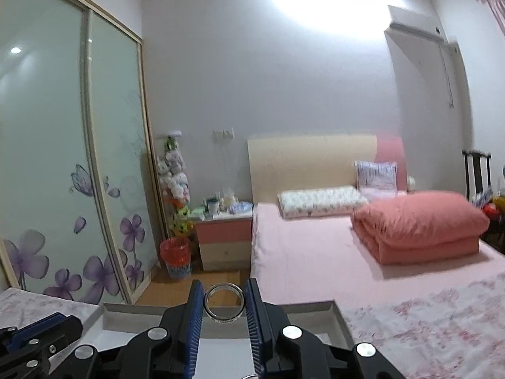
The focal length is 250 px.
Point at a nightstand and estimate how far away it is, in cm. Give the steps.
Location: (224, 237)
Edge pixels: (223, 213), (227, 269)
Size in pixels = sqrt((227 - 223)^2 + (269 - 213)^2) = 56 px
Physical size: about 46.5 cm
Depth = focal length * physical size / size in pixels = 250 * 46.5 / 56 = 207.6 cm
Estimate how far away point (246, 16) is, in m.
1.652
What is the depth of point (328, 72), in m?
1.719
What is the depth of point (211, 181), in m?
2.153
